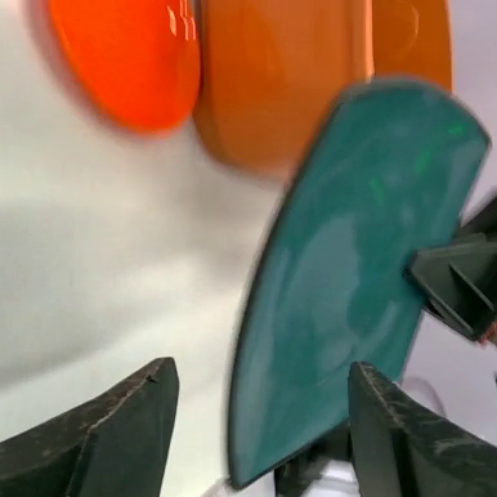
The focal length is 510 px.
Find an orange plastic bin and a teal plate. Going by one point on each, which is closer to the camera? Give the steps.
Orange plastic bin: at (278, 57), depth ≈ 38.8 cm
Teal plate: at (386, 177), depth ≈ 23.9 cm
Compare the depths: 23.9 < 38.8
Answer: teal plate
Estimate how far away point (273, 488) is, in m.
0.59
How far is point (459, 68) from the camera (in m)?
0.73
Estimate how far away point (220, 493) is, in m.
0.49
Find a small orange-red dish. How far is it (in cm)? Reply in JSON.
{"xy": [131, 50], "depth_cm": 36.8}
